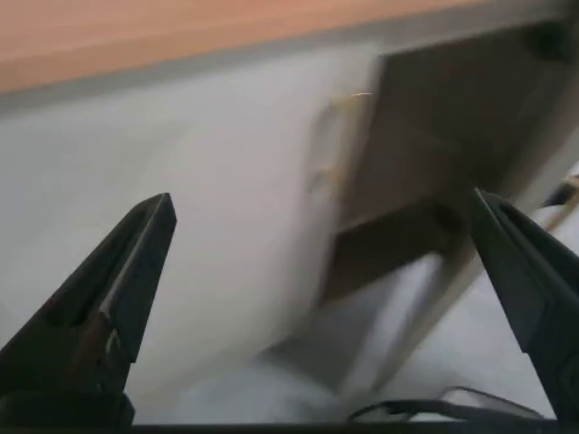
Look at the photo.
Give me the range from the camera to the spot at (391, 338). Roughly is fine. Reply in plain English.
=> From where the picture was taken, the spot at (391, 338) is about 92 centimetres away.
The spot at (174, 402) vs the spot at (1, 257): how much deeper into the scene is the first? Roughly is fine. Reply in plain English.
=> From the camera, the spot at (174, 402) is more distant than the spot at (1, 257) by 54 centimetres.
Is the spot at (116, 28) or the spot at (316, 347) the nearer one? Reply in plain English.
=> Of the spot at (116, 28) and the spot at (316, 347), the one in front from the camera's view is the spot at (116, 28).
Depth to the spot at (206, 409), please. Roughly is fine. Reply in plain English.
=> The spot at (206, 409) appears at a camera distance of 79 centimetres.
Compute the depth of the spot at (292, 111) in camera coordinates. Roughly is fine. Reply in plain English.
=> By my estimate, the spot at (292, 111) is 31 centimetres from the camera.
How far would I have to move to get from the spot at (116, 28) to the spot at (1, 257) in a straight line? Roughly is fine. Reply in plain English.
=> The direct distance between the spot at (116, 28) and the spot at (1, 257) works out to 16 centimetres.
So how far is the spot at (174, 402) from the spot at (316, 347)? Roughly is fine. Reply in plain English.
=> The spot at (174, 402) and the spot at (316, 347) sit about 32 centimetres from each other.
